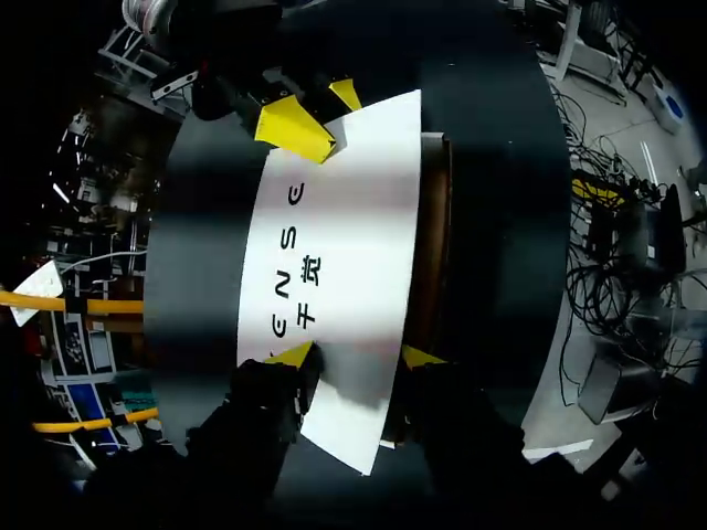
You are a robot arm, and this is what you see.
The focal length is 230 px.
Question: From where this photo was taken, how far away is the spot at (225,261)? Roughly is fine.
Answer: 0.23 meters

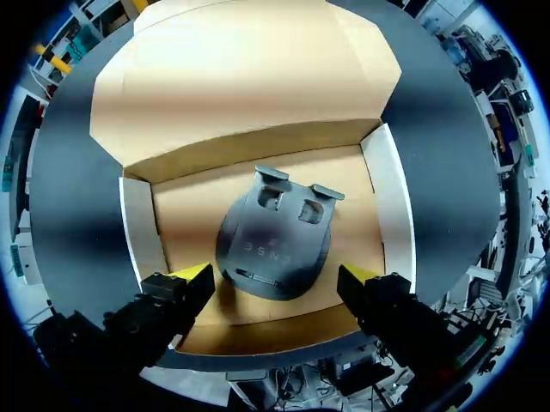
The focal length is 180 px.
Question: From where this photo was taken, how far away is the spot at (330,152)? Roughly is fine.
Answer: 0.14 meters

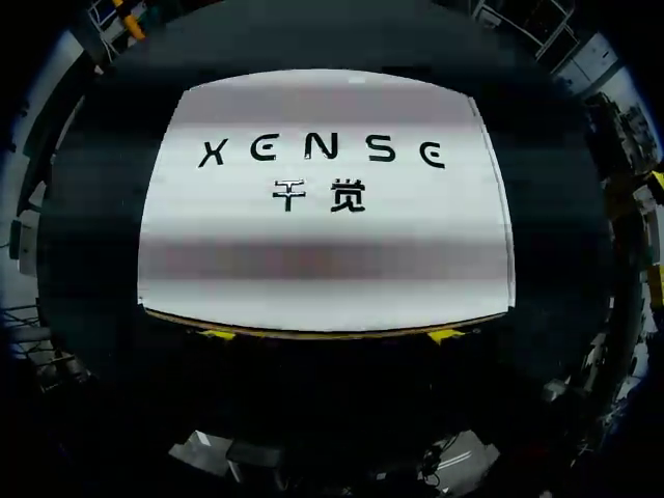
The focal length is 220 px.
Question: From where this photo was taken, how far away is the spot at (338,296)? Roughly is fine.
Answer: 0.08 meters

